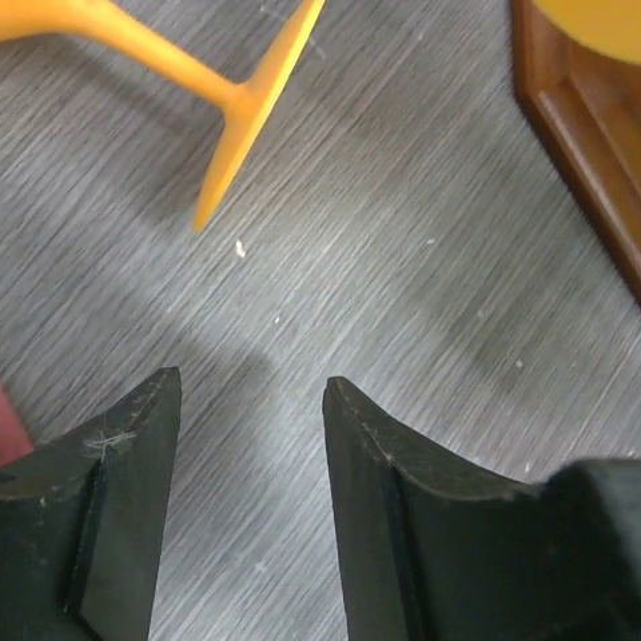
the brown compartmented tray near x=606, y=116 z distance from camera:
20.6 centimeters
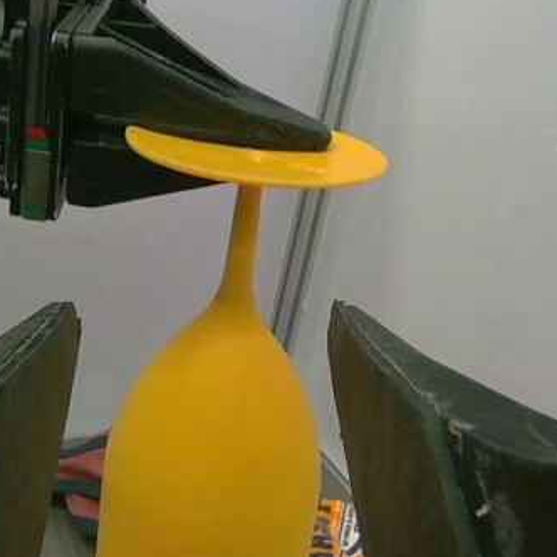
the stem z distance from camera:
20.4 centimeters
